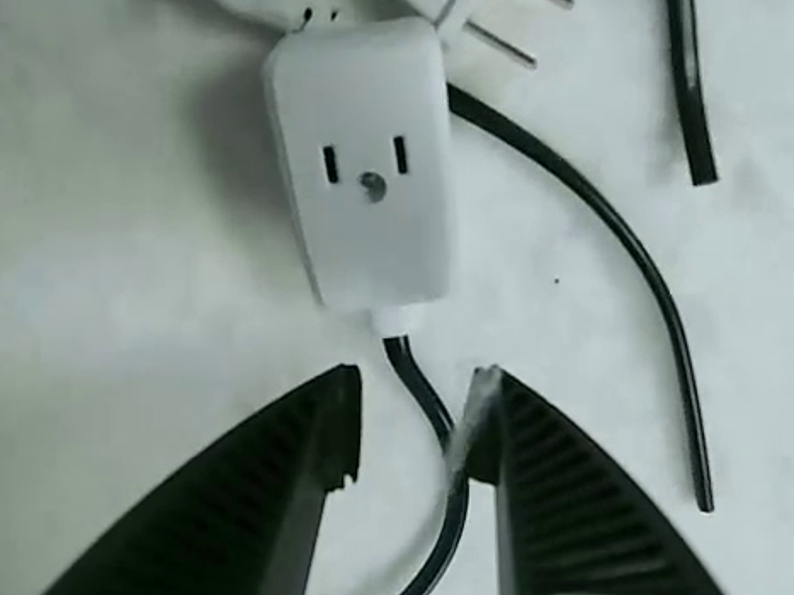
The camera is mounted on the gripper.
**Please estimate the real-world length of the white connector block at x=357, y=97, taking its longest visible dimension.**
2 inches.

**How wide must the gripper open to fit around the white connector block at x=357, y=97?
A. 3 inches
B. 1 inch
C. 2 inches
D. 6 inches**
B

